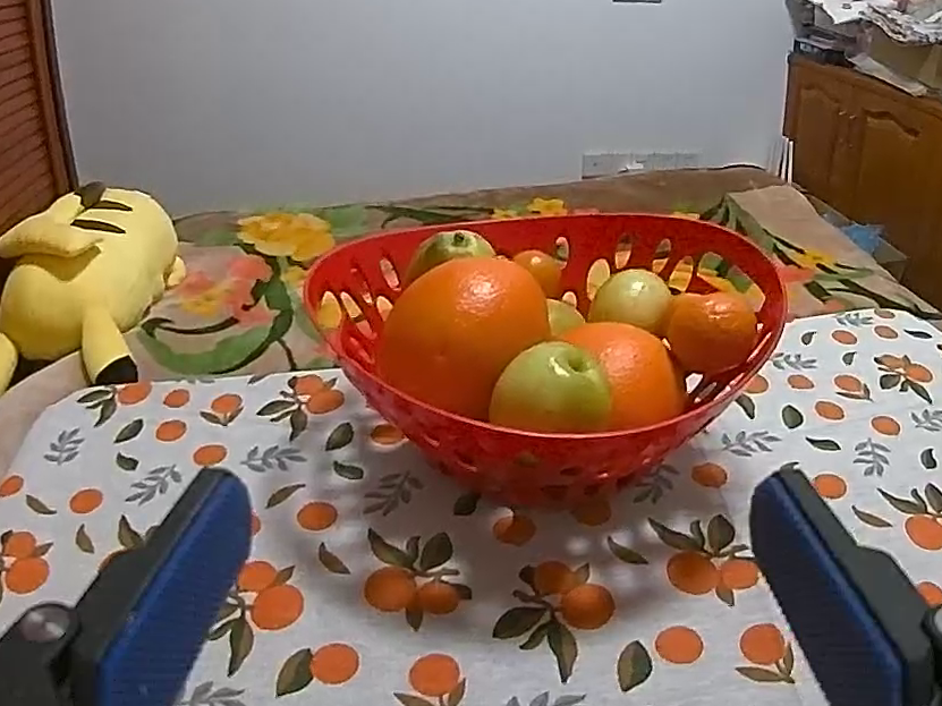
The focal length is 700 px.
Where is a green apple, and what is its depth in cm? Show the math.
Position in the image: (551, 391)
Endpoints: (494, 386), (610, 386)
Apparent size = 610 − 494 = 116 px
Physical size ≈ 4.8 cm
Depth = focal length × physical size / apparent size = 700 × 4.8 / 116 = 29.0 cm
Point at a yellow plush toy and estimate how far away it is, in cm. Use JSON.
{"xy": [98, 257], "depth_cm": 88.9}
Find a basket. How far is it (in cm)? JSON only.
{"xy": [500, 462], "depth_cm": 28.7}
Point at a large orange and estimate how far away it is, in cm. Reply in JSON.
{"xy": [463, 319], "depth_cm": 31.3}
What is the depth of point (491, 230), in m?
0.47
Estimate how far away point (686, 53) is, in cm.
221.5
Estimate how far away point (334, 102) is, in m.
2.09
